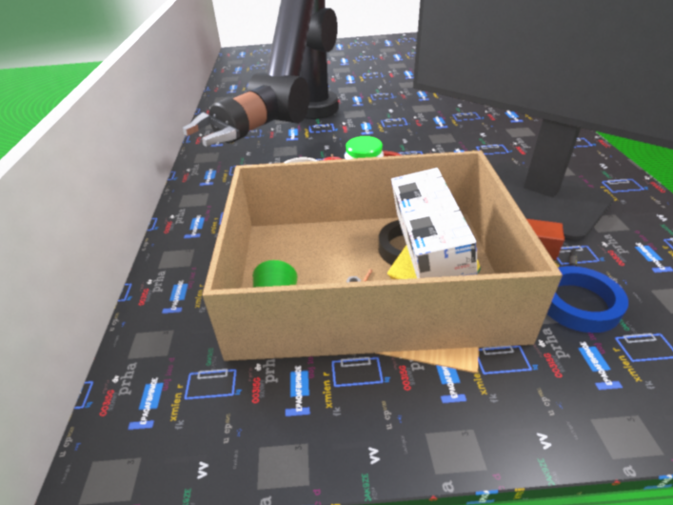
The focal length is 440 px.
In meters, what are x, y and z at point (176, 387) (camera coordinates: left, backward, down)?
(0.200, -0.536, 0.168)

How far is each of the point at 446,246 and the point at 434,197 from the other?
0.110 metres

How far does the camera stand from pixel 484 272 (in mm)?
672

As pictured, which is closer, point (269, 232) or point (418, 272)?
point (418, 272)

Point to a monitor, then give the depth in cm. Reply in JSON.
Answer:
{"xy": [567, 71], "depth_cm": 68.5}

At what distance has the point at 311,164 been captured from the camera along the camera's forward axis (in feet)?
2.345

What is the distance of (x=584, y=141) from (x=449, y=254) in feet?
2.228

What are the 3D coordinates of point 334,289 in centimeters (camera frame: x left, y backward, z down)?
(0.2, -48.9, 4.1)

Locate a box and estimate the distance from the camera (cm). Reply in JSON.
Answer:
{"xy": [433, 227], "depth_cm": 55.4}

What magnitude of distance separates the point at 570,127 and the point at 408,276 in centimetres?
38.1

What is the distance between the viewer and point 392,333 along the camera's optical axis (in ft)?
1.777

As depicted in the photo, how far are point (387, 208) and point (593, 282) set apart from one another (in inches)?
13.05

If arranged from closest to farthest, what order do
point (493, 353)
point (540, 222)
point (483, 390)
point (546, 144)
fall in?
point (483, 390) < point (493, 353) < point (540, 222) < point (546, 144)

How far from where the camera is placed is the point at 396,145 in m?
1.023

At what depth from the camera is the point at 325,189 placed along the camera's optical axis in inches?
29.34

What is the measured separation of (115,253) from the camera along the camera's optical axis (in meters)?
0.669

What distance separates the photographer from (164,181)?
3.037 ft

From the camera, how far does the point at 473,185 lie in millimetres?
747

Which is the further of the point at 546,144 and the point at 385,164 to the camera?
the point at 546,144
